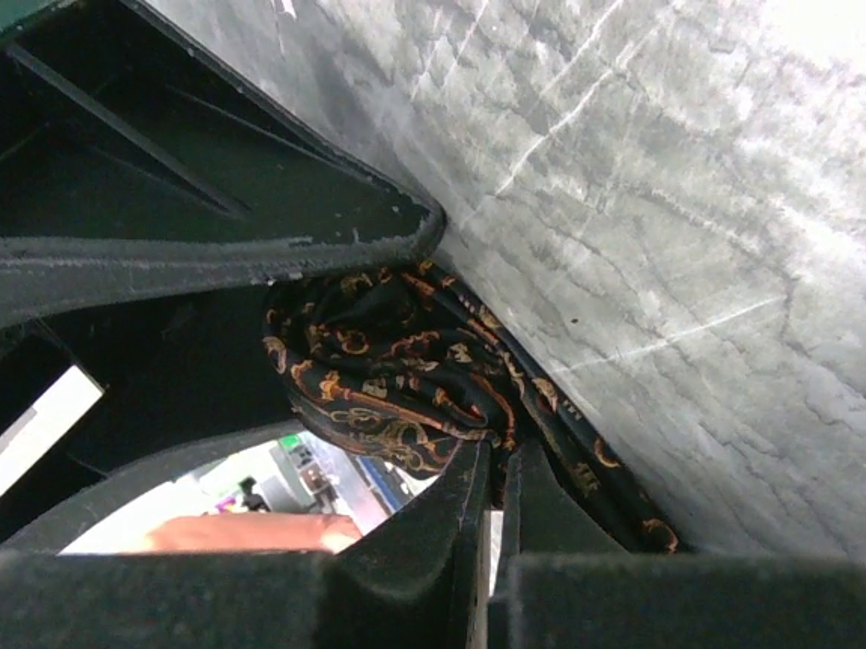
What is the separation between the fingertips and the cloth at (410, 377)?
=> The cloth at (410, 377) is 2.6 cm away.
